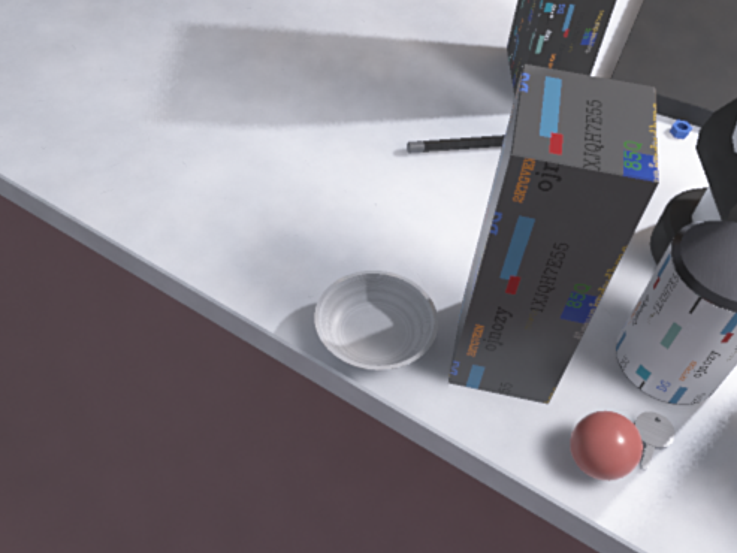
**Question:** closer to camera: the pencil located at column 455, row 144 or the ball located at column 606, row 446?
**Answer:** ball

**Question:** What's the range from the camera to the can located at column 703, row 310 (centimeters)?
**Answer:** 42.7

**Question:** How far does the spot at column 12, row 217 lie from the point of view of this shot (centimeters)?
**Answer:** 183.9

**Question:** Taking depth into account, what's the distance between the spot at column 579, row 440 and the pencil located at column 455, row 144 (centimeters)?
**Answer:** 30.1

**Question:** Range to the spot at column 529, row 341 (centimeters)?
**Answer:** 44.6

